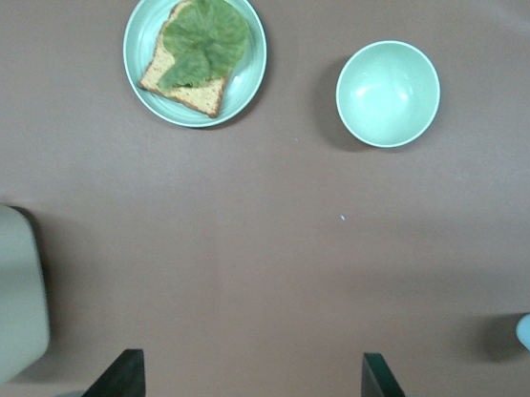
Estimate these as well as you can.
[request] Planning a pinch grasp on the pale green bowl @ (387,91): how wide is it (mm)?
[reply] The width across the pale green bowl @ (387,91) works out to 134 mm.
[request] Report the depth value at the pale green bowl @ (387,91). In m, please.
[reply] Relative to the camera, the pale green bowl @ (387,91) sits at a depth of 0.522 m.
